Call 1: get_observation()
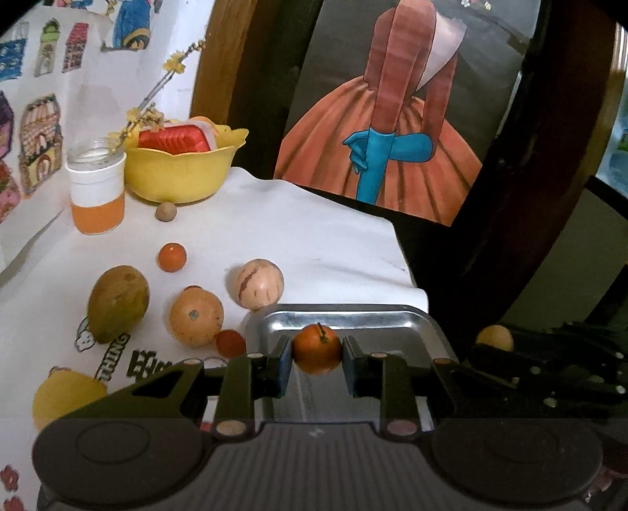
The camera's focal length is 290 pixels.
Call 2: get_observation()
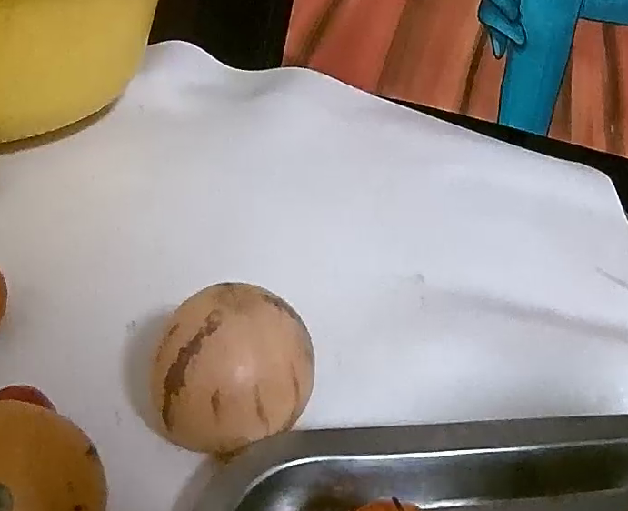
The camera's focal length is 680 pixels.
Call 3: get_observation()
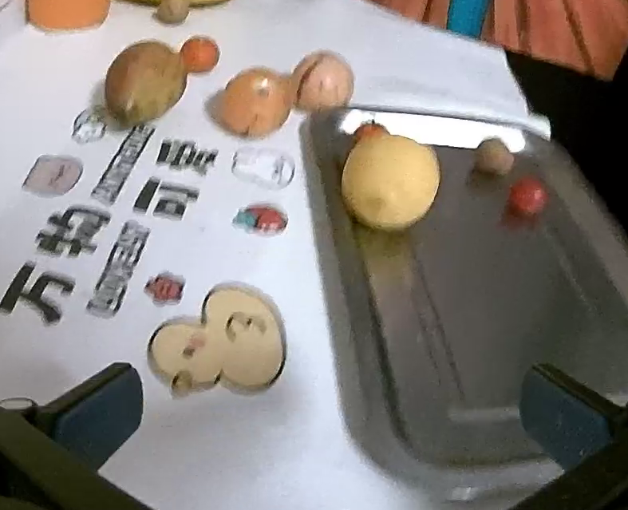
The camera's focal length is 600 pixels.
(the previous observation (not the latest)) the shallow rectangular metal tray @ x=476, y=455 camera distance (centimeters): 18.9
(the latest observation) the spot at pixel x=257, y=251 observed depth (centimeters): 31.5
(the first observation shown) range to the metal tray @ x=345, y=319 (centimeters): 29.2
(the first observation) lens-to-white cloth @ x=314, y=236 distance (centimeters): 42.8
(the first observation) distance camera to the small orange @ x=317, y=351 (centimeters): 13.5
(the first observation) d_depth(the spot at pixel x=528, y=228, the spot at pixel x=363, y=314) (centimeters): 38.4
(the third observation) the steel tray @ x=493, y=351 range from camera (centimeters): 29.2
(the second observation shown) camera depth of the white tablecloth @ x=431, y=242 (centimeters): 32.1
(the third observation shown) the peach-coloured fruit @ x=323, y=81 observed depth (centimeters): 42.2
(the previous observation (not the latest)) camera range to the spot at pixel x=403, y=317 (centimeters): 26.5
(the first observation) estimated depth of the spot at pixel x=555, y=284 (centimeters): 55.9
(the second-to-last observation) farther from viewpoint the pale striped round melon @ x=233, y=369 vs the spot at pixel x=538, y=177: spot at pixel x=538, y=177
